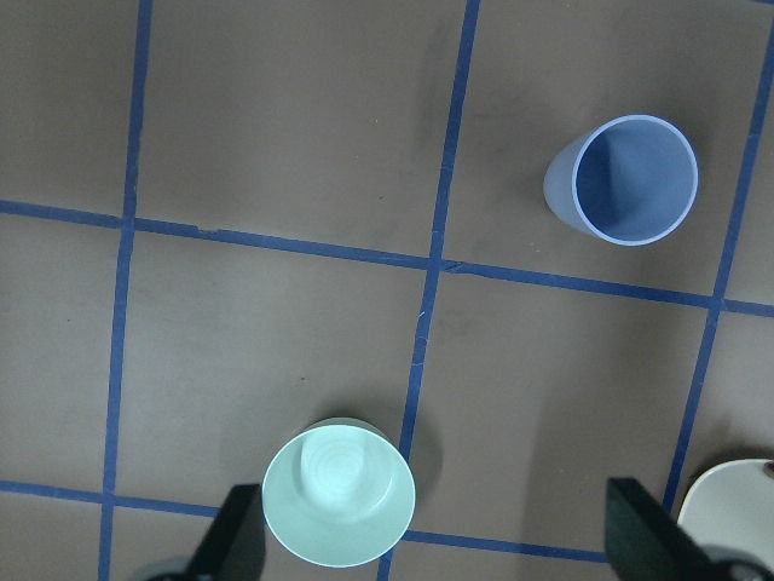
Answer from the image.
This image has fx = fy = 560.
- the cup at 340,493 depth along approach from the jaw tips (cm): 29.6
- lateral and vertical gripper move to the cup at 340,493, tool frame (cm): left 5.6, down 14.2
